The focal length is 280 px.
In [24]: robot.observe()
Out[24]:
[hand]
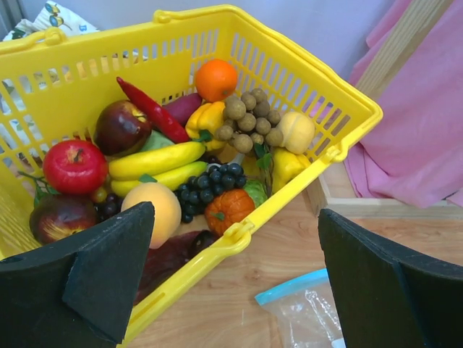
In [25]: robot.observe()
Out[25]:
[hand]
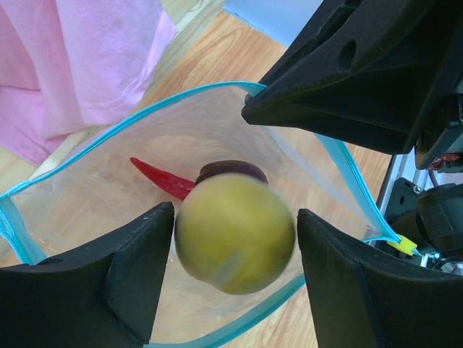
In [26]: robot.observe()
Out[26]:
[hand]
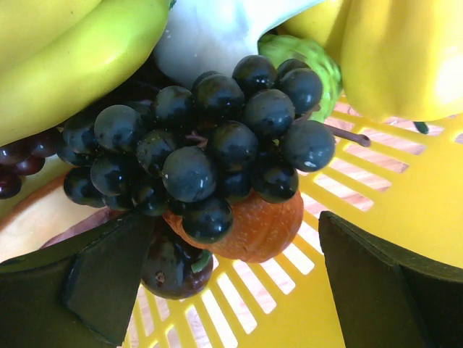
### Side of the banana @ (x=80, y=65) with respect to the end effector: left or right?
Left

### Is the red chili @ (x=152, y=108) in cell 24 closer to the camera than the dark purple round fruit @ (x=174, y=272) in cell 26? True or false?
False

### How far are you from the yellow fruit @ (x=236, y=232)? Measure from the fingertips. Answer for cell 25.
0.028 m

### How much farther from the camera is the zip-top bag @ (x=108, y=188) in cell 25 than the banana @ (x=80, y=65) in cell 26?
0.285 m

